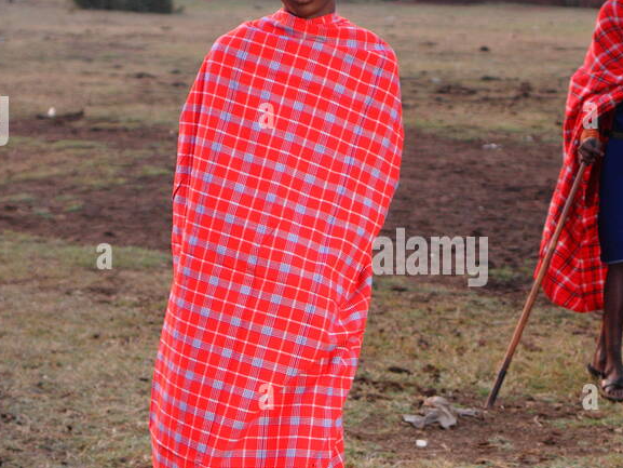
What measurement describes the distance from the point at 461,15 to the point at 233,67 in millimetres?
30824

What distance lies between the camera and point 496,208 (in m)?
10.4

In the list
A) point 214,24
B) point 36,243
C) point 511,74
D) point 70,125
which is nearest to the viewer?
point 36,243

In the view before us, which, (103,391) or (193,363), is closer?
(193,363)

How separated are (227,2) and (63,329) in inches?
1229

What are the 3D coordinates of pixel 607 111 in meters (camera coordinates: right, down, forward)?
(1.40, -0.58, 6.01)

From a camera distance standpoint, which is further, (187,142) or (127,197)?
(127,197)

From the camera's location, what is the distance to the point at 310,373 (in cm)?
314

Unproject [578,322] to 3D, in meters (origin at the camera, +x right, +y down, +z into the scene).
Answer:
(1.56, 0.51, 7.35)

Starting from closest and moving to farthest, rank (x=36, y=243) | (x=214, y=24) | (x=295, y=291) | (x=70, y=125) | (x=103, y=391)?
(x=295, y=291)
(x=103, y=391)
(x=36, y=243)
(x=70, y=125)
(x=214, y=24)

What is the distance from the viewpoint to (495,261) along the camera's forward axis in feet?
28.8

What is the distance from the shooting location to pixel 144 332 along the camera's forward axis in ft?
22.9

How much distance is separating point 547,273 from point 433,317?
1.11 meters

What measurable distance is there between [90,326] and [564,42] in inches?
790

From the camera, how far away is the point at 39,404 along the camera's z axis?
229 inches

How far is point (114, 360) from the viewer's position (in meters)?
6.45

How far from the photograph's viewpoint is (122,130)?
45.6 feet

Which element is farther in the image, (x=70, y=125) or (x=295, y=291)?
(x=70, y=125)

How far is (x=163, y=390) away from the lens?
3.25 meters

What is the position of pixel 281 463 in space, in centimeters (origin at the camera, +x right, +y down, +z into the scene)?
(-7, 55, 306)

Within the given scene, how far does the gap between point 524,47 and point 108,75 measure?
347 inches

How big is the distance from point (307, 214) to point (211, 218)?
24cm

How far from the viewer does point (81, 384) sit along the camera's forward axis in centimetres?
609
